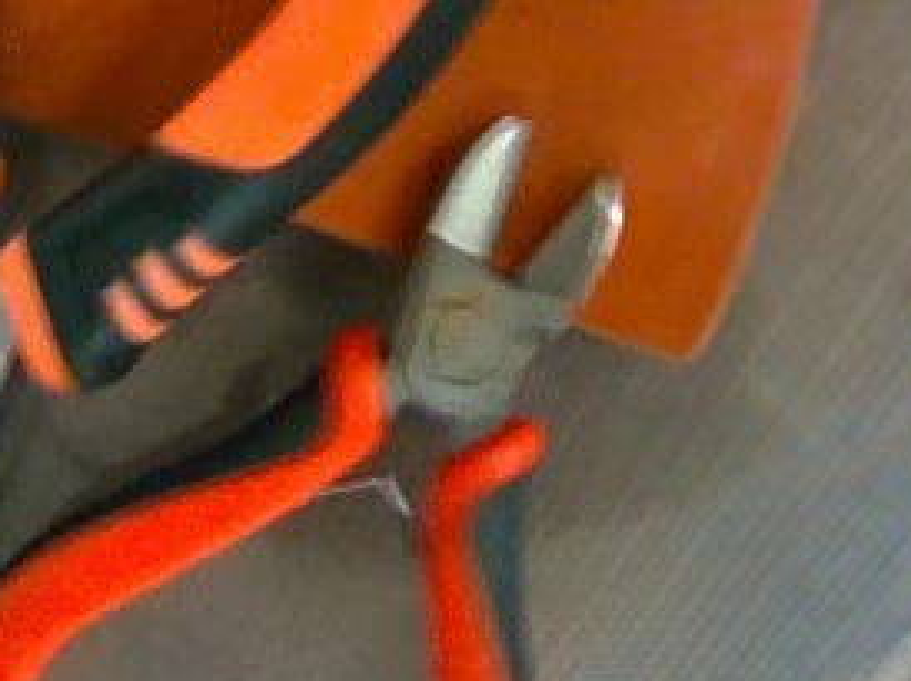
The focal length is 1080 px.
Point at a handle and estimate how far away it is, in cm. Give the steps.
Position in the image: (111, 267)
Endpoints: (229, 62), (342, 170)
Apparent size = √((342 - 229)² + (170 - 62)²) = 156 px
True size ≈ 1.3 cm
Depth = focal length × true size / apparent size = 1080 × 1.3 / 156 = 9.0 cm
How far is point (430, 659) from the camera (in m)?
0.139
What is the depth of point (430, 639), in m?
0.137
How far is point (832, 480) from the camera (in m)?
0.127
